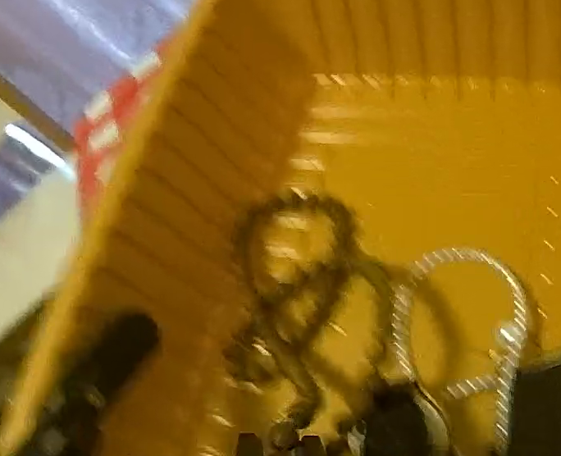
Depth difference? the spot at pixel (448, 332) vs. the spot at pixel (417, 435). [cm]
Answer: 3.6 cm.
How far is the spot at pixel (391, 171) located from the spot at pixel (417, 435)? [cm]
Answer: 12.7 cm.
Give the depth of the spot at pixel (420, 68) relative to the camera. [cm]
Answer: 28.9 cm.
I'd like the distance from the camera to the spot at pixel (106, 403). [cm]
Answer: 19.1 cm.
